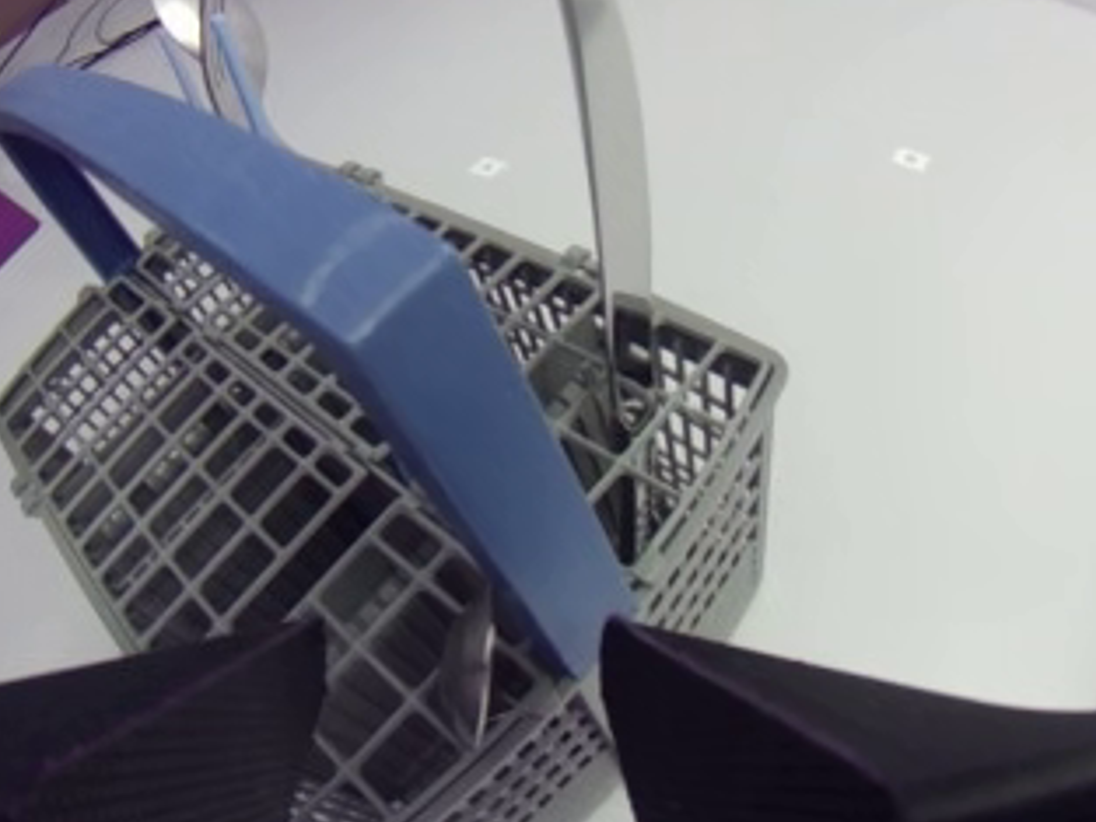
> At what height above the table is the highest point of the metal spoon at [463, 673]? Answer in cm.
15.2 cm
